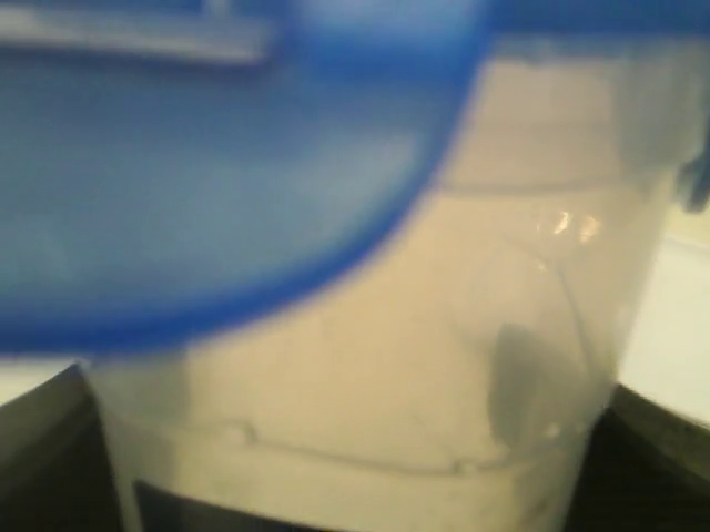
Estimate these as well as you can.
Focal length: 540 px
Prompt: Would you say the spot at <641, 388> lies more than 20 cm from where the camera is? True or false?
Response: True.

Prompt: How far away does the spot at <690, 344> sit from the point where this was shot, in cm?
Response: The spot at <690, 344> appears at a camera distance of 30.2 cm.

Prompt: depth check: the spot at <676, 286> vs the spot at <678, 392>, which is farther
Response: Between the spot at <676, 286> and the spot at <678, 392>, the greater distance from the camera belongs to the spot at <676, 286>.

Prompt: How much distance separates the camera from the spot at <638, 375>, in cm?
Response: The estimated depth of the spot at <638, 375> from the camera is 27.7 cm.

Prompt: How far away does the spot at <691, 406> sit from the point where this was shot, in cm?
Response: The spot at <691, 406> sits 26.0 cm from the camera.

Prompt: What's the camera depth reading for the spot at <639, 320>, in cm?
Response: The picture puts the spot at <639, 320> at a depth of 32.0 cm.

